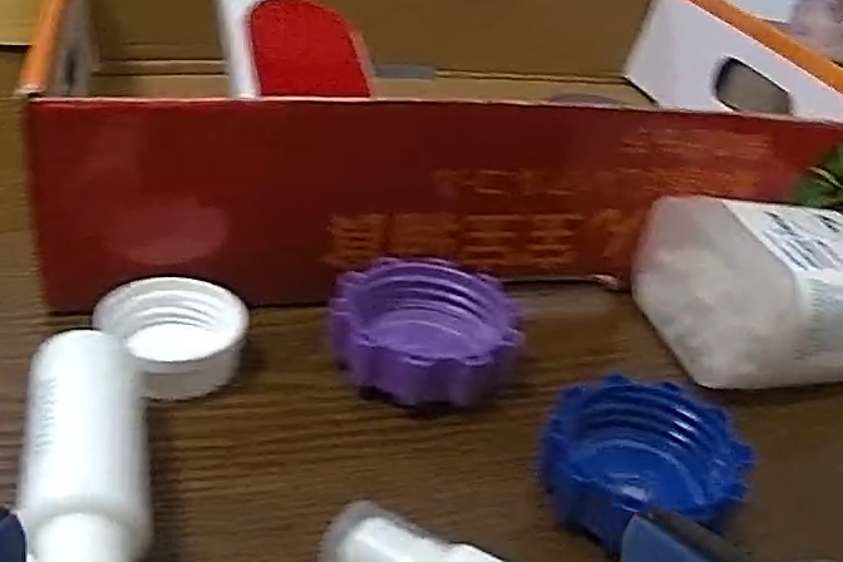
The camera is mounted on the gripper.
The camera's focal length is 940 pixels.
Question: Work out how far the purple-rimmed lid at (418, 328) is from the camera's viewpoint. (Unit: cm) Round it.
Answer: 27 cm

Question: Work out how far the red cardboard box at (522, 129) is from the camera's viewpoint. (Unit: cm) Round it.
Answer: 27 cm

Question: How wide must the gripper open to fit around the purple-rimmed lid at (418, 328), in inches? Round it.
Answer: 2 in

